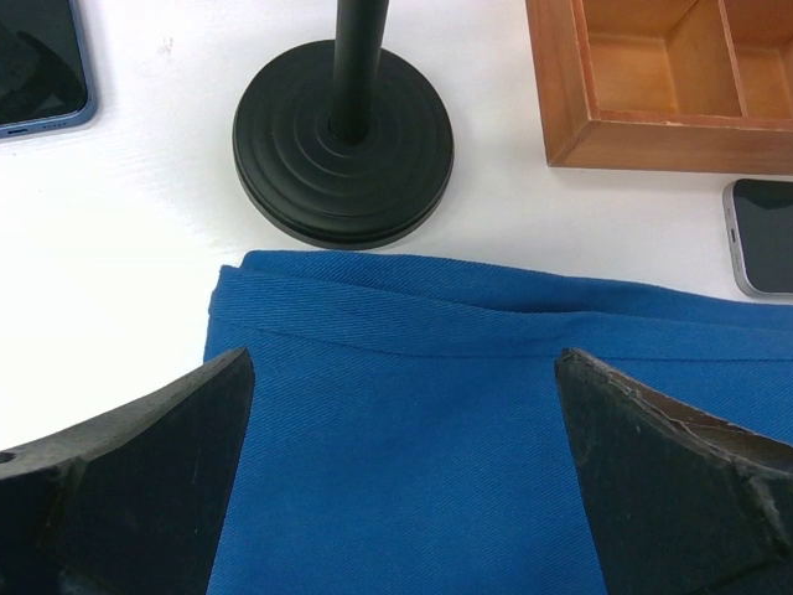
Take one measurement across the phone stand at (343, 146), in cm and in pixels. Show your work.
Actual size ~ 11.3 cm
Edge pixels: (292, 50), (394, 240)
Apparent size = sqrt((394 - 292)**2 + (240 - 50)**2) = 216 px
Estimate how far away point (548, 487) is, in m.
0.232
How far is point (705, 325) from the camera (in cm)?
26.1
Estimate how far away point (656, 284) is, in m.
0.295
